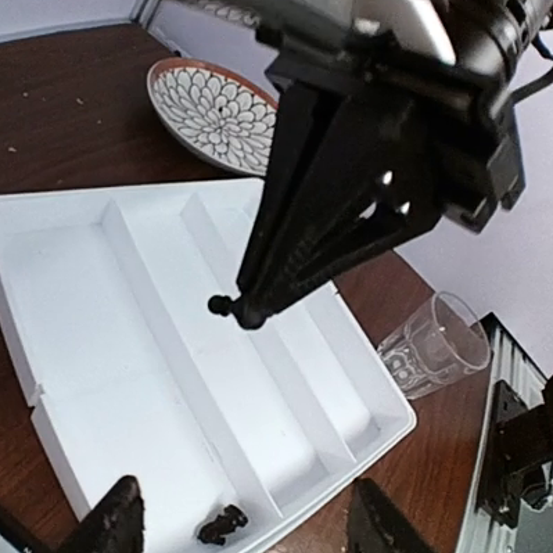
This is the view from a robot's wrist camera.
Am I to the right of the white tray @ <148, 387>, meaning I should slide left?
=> Yes
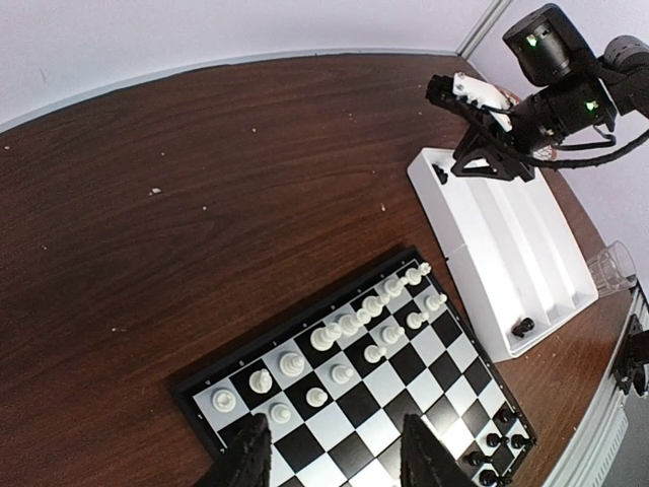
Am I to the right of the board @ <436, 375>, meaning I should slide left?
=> No
